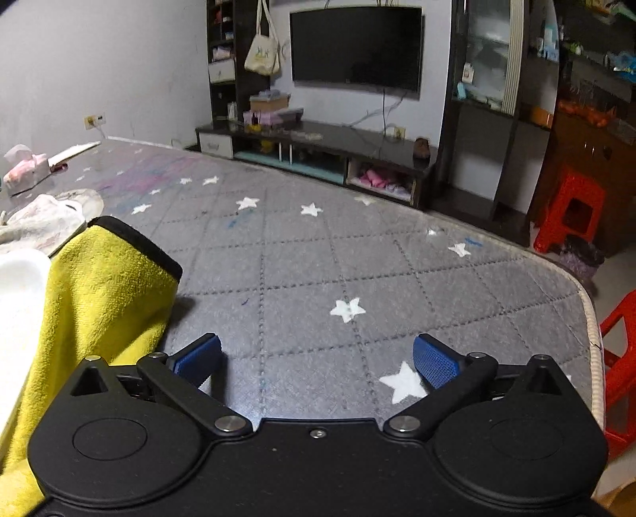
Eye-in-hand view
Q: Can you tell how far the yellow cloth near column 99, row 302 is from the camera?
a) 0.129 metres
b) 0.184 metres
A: a) 0.129 metres
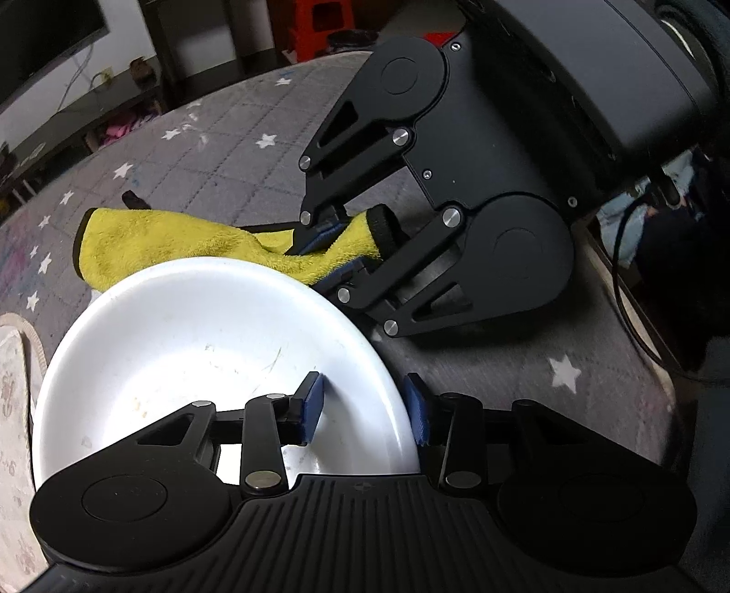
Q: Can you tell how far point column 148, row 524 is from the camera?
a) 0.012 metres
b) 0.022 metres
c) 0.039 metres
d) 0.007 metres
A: c) 0.039 metres
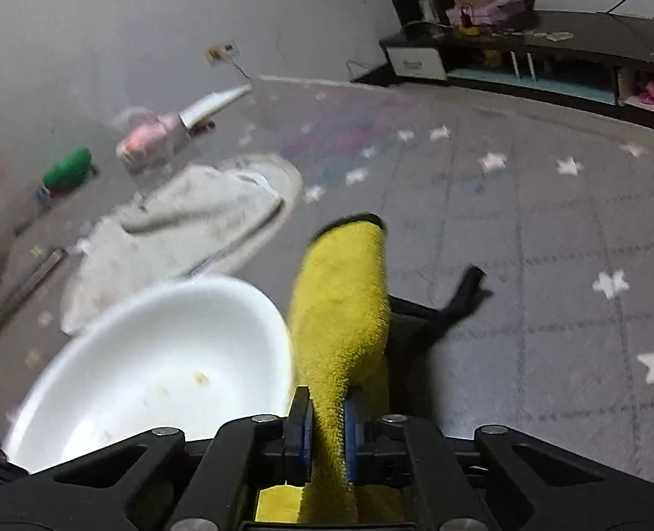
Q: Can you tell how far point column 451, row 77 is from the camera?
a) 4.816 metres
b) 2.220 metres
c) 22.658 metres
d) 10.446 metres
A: b) 2.220 metres
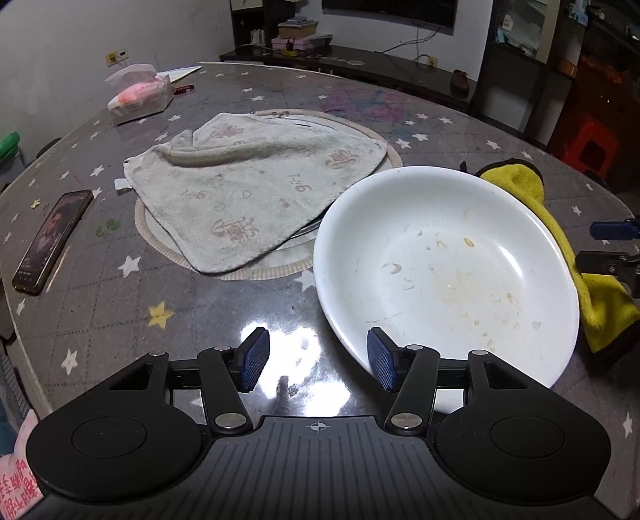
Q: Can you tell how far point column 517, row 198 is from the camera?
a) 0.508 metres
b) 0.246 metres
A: b) 0.246 metres
